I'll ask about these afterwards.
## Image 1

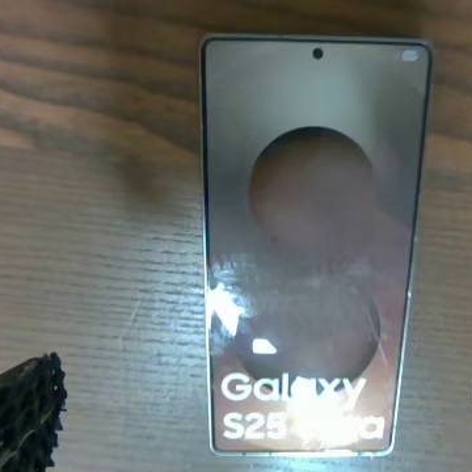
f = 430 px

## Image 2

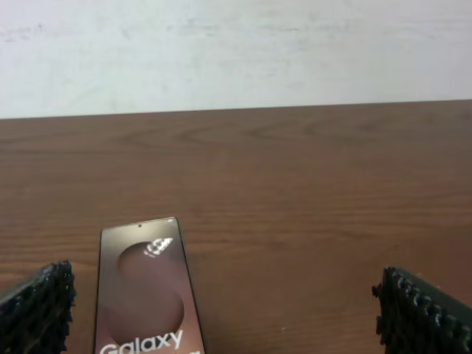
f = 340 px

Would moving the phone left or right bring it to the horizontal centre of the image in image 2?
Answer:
Right
